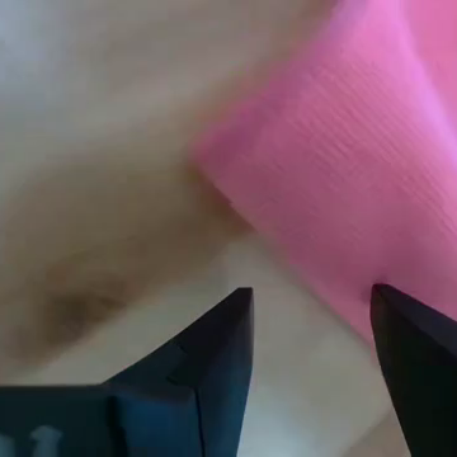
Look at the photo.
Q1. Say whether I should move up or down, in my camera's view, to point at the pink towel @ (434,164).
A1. Direction: up.

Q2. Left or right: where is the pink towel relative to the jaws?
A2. Right.

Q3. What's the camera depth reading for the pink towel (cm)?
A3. 12.6 cm or so.

